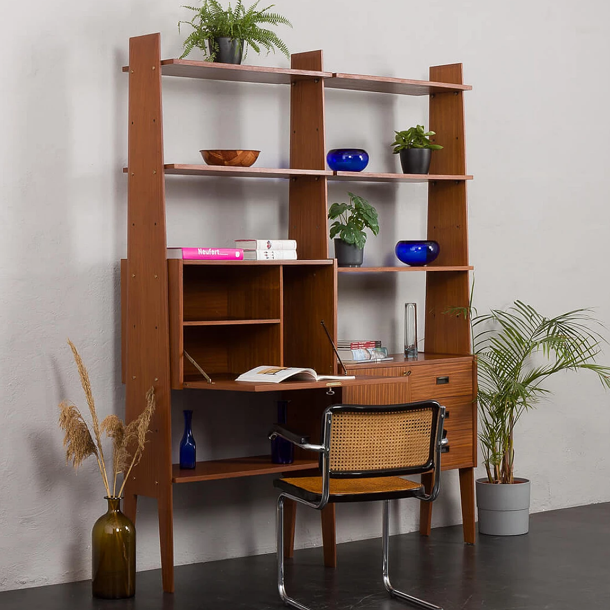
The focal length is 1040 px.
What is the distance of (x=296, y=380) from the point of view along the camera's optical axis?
4.69 metres

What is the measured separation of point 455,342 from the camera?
18.3 ft

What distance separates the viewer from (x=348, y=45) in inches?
218

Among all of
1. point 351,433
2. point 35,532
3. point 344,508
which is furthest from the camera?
point 344,508

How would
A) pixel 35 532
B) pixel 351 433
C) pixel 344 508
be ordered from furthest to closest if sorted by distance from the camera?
pixel 344 508, pixel 35 532, pixel 351 433

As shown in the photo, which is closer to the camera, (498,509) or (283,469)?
(283,469)

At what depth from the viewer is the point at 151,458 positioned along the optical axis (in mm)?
4615

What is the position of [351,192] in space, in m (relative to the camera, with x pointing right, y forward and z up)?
(0.25, 5.57, 0.60)

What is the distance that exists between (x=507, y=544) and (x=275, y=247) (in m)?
2.03

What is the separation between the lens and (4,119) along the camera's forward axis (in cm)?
457

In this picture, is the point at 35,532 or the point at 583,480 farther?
the point at 583,480

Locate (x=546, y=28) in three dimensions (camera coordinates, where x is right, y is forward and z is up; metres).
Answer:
(1.47, 6.31, 1.68)

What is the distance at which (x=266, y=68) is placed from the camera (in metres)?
4.76

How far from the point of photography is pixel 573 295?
21.3 feet

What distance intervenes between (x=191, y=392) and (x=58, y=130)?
1.40 metres

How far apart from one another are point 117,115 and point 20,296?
962 mm

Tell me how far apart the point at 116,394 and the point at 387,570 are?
151 centimetres

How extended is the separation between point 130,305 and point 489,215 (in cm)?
239

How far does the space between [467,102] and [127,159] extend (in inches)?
84.9

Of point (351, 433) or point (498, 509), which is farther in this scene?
point (498, 509)

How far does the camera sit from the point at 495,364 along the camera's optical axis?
589 cm

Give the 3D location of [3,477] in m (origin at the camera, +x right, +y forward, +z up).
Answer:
(-1.34, 4.59, -0.76)

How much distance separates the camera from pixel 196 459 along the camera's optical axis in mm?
5006
